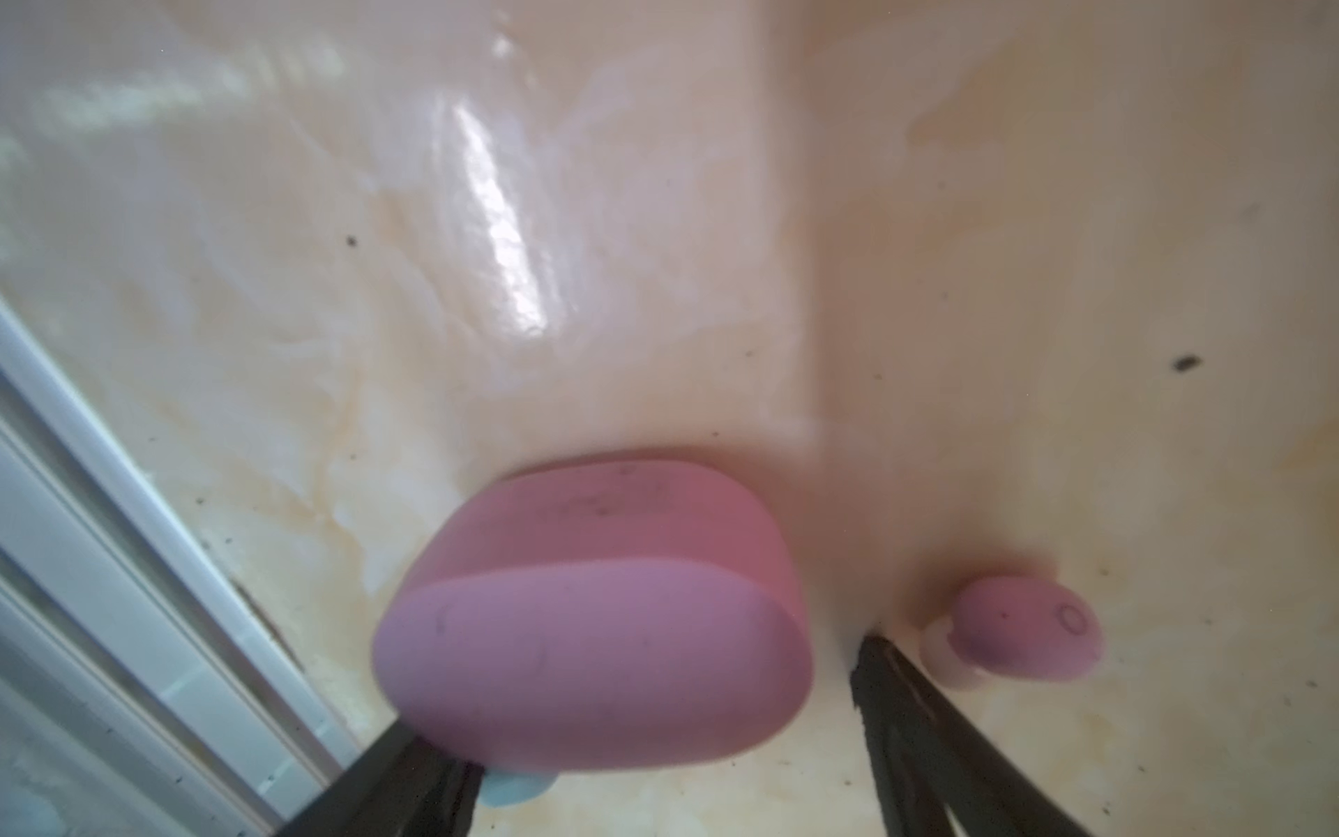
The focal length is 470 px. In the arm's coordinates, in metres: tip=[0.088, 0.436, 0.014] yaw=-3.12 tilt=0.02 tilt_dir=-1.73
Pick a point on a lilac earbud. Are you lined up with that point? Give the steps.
Lilac earbud: pixel (1022, 631)
Spot straight below the gripper: (676, 659)
Error right in the picture ≈ 0.056 m
Error up in the picture ≈ 0.022 m
Picture right, in the arm's axes = (cos(yaw), sin(yaw)) = (cos(-3.12), sin(-3.12)) = (-1.000, -0.022)
Picture up, in the arm's axes = (-sin(yaw), cos(yaw)) = (0.022, -1.000)
Move = error right × picture right + error up × picture up = 0.056 × (-1.000, -0.022) + 0.022 × (0.022, -1.000) = (-0.056, -0.023) m
Target = tip + move = (0.088, 0.436) + (-0.056, -0.023) = (0.032, 0.413) m
Distance to move = √((-0.056)² + (-0.023)²) = 0.061 m
Lined up (within 0.02 m)? 0.061 ≥ 0.02, so no
